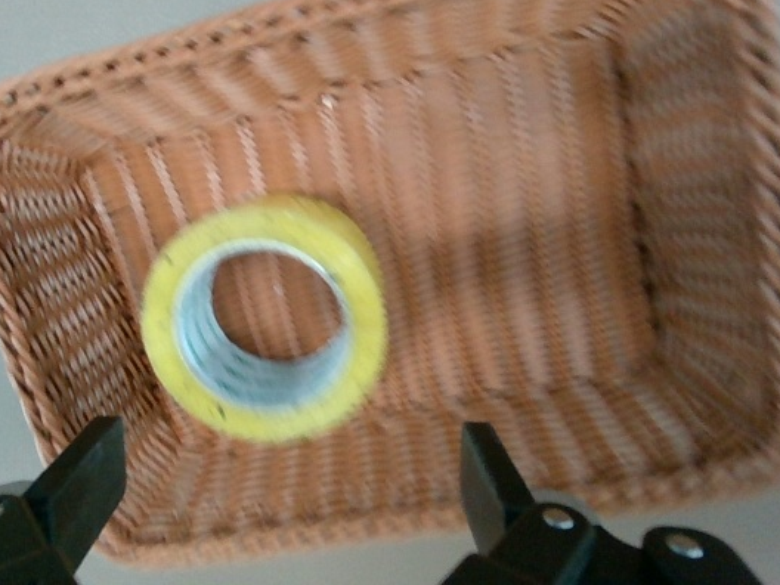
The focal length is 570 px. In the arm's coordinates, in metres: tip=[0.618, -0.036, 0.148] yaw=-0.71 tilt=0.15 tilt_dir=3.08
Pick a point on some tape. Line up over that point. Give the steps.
Tape: pixel (274, 420)
Going straight down, the gripper lands at: (342, 304)
Error right in the image ≈ -0.028 m
Error up in the image ≈ -0.041 m
Image right, in the arm's axes = (cos(yaw), sin(yaw)) = (cos(-0.71), sin(-0.71)) = (0.758, -0.652)
Image up, in the arm's axes = (-sin(yaw), cos(yaw)) = (0.652, 0.758)
Move = error right × image right + error up × image up = -0.028 × (0.758, -0.652) + (-0.041) × (0.652, 0.758) = (-0.048, -0.013) m
Goal = tip + move = (0.618, -0.036) + (-0.048, -0.013) = (0.570, -0.049) m
Distance to move = √((-0.048)² + (-0.013)²) = 0.050 m
Lined up before moving (within 0.02 m)? 0.050 ≥ 0.02, so no
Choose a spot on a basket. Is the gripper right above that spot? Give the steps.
Basket: pixel (2, 247)
Going straight down, the gripper lands at: (342, 304)
Error right in the image ≈ -0.155 m
Error up in the image ≈ 0.041 m
Image right, in the arm's axes = (cos(yaw), sin(yaw)) = (cos(-0.71), sin(-0.71)) = (0.758, -0.652)
Image up, in the arm's axes = (-sin(yaw), cos(yaw)) = (0.652, 0.758)
Move = error right × image right + error up × image up = -0.155 × (0.758, -0.652) + 0.041 × (0.652, 0.758) = (-0.091, 0.132) m
Goal = tip + move = (0.618, -0.036) + (-0.091, 0.132) = (0.527, 0.096) m
Distance to move = √((-0.091)² + 0.132²) = 0.160 m
Lined up (within 0.02 m)? 0.160 ≥ 0.02, so no
